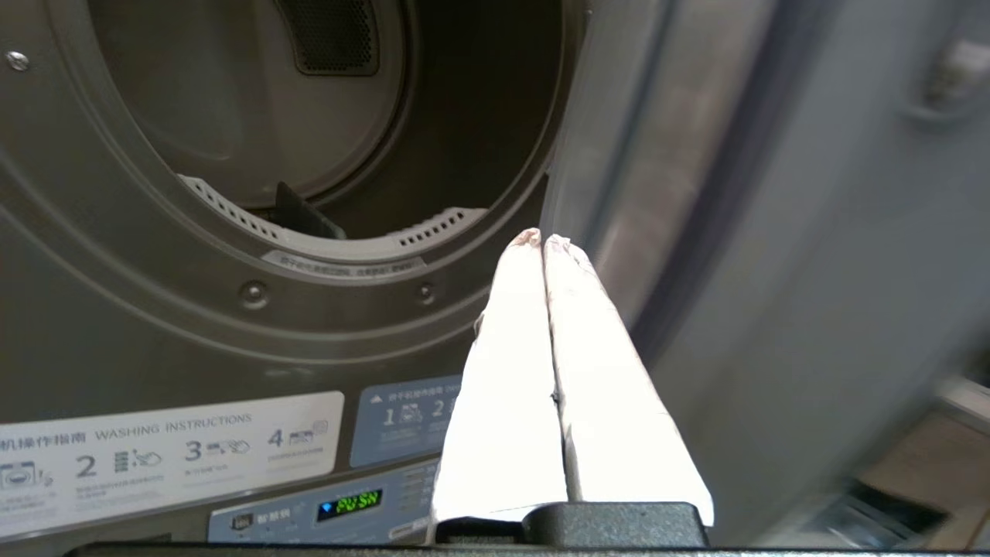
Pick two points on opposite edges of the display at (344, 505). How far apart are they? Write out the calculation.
Physical size ≈ 6.7 cm
Edge pixels: (317, 513), (381, 495)
Apparent size = √((381 − 317)² + (513 − 495)²) = 66 px
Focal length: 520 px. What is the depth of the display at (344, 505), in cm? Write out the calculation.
Depth = focal length × physical size ÷ apparent size = 520 × 6.7 ÷ 66 = 52.8 cm
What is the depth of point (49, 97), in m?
0.306
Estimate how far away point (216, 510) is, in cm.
45.0
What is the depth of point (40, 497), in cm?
36.8
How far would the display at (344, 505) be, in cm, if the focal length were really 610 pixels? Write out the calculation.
Depth = focal length × physical size ÷ apparent size = 610 × 6.7 ÷ 66 = 61.9 cm
